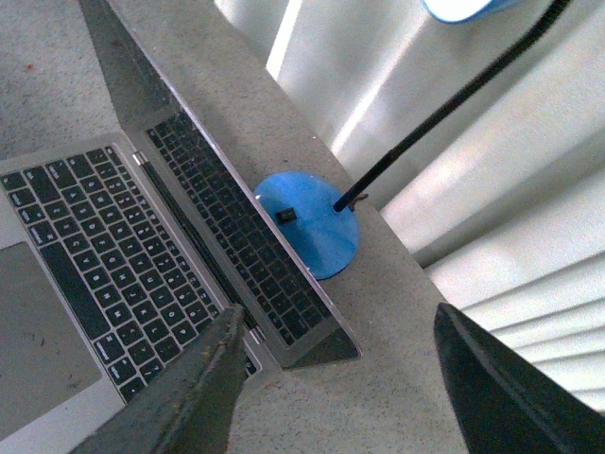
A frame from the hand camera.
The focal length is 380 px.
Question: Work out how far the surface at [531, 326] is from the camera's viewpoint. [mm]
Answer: 406 mm

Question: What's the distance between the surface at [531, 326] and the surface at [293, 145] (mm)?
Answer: 357 mm

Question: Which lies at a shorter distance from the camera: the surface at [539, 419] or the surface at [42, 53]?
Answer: the surface at [539, 419]

